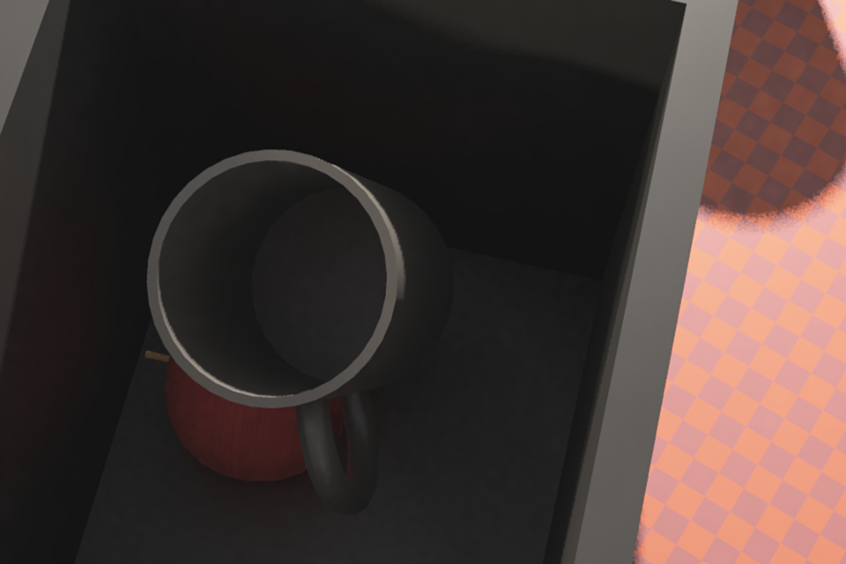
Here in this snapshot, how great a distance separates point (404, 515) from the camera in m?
0.614

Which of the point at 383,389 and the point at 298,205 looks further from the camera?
the point at 383,389

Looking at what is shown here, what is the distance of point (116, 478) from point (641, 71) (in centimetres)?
26.7

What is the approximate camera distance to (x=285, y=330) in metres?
0.554

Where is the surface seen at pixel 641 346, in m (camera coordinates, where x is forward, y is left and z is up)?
(0.410, -0.056, -0.017)

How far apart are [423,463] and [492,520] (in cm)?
3.5

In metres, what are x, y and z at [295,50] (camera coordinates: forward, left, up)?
(0.525, 0.042, 0.076)

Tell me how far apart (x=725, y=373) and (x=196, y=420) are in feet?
0.701

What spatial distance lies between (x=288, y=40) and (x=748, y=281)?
233 millimetres

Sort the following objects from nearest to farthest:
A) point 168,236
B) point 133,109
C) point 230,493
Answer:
point 168,236
point 133,109
point 230,493

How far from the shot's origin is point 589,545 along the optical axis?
39.1 cm

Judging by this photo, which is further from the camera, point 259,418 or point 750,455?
point 750,455

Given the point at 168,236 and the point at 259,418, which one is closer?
the point at 168,236

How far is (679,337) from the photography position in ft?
2.110

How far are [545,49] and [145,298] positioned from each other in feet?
0.707

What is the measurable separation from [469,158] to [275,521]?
16.0 cm

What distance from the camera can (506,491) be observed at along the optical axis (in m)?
0.617

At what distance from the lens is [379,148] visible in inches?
22.85

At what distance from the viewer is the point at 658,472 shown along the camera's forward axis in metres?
0.623

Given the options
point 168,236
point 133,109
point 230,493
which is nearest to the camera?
point 168,236

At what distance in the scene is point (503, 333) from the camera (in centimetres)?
64.0

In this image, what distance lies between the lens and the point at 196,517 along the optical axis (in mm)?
613

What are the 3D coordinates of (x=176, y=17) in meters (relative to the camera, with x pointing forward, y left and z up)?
(0.523, 0.080, 0.086)
